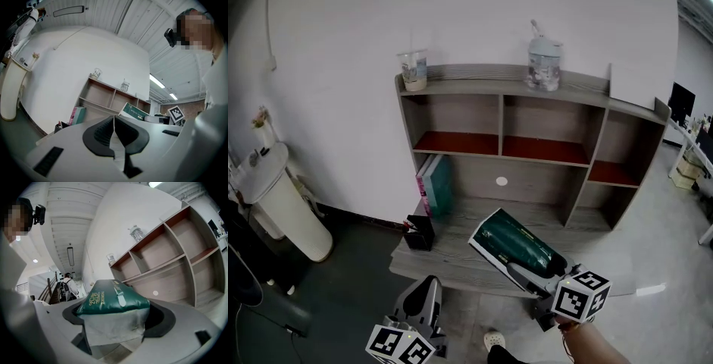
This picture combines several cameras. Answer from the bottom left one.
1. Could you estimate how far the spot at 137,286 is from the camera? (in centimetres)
Around 54.9 cm.
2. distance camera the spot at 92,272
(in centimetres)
About 167.2 cm.
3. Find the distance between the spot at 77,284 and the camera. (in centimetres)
Close to 447.1 cm.
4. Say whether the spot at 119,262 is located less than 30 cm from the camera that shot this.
nope
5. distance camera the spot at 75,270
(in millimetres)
Somewhere near 3518 mm.
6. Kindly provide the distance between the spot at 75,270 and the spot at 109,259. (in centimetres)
405.4 cm
